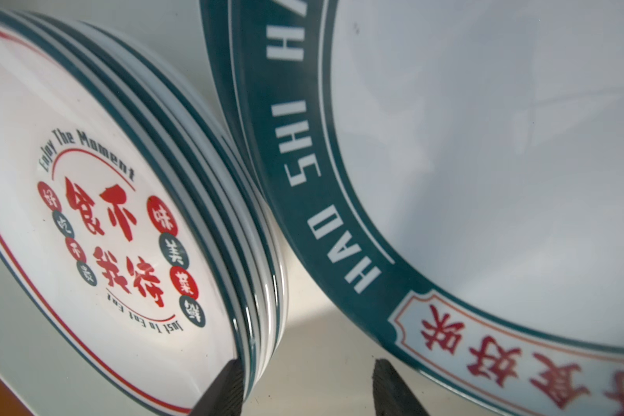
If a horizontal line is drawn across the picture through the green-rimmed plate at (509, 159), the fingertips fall below it.
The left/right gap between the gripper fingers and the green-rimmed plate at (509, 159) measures 5.7 centimeters right.
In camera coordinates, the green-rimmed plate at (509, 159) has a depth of 7.2 centimeters.
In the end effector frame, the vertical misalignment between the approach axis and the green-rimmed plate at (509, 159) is 7.0 centimeters up.
